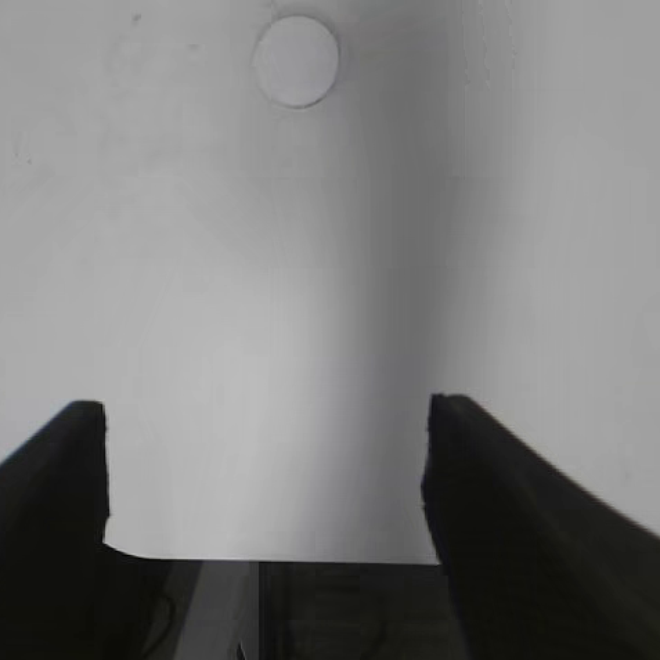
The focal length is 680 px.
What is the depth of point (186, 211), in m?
0.332
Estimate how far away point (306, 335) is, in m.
0.339
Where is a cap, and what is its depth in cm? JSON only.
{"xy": [298, 58], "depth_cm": 31.6}
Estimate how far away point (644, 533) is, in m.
0.078
